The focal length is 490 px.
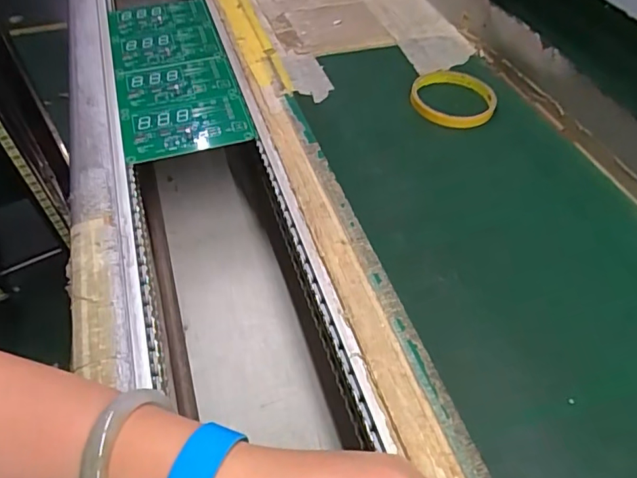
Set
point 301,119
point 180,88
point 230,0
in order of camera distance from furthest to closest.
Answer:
point 230,0, point 180,88, point 301,119

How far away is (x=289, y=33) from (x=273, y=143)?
0.679ft

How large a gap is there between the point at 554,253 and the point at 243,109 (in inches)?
12.66

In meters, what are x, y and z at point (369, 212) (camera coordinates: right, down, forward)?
(0.039, -0.021, 0.392)

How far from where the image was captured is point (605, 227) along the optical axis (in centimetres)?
40.3

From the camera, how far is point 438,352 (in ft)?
1.056

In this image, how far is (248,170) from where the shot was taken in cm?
58.0

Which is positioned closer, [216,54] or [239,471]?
[239,471]

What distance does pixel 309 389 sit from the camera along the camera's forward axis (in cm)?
43.0

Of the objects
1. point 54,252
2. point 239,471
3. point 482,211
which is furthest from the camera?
point 54,252

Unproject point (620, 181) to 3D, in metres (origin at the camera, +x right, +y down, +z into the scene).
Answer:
(0.259, -0.050, 0.432)

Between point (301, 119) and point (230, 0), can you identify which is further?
point (230, 0)

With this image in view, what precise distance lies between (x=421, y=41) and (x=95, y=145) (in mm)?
385

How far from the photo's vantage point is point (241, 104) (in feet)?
1.691

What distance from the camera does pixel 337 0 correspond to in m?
0.660

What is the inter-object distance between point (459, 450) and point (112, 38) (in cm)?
60.3

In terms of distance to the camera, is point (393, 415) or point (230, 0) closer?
point (393, 415)

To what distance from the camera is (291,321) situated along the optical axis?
0.467 metres

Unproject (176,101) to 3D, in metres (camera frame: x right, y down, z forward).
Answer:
(-0.152, -0.147, 0.519)

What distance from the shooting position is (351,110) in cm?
49.5

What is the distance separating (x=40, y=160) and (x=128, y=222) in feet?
1.760

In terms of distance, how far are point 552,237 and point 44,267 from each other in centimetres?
101.8

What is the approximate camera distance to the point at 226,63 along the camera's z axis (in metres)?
0.566
